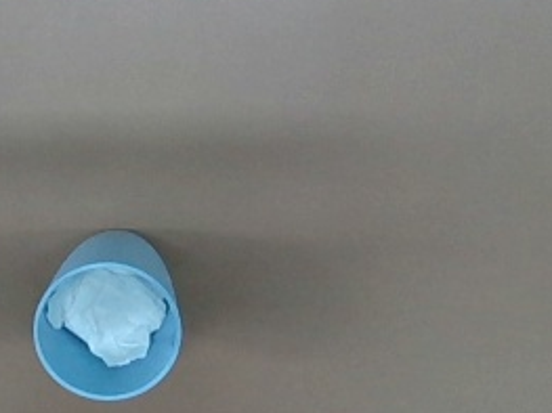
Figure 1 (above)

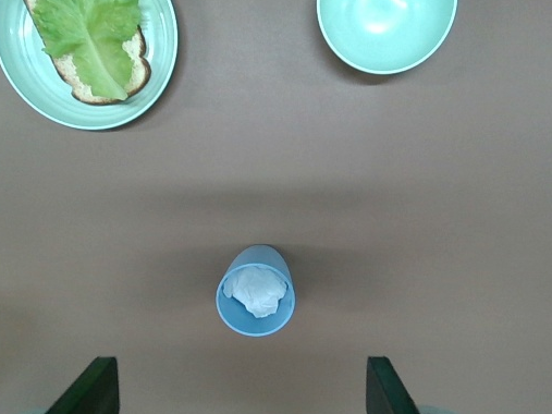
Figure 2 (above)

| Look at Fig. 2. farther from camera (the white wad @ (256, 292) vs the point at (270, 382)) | The point at (270, 382) |
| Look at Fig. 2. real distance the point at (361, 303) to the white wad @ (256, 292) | 0.144 m |
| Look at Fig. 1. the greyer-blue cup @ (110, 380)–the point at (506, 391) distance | 0.275 m |
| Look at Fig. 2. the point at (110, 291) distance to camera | 0.531 m |
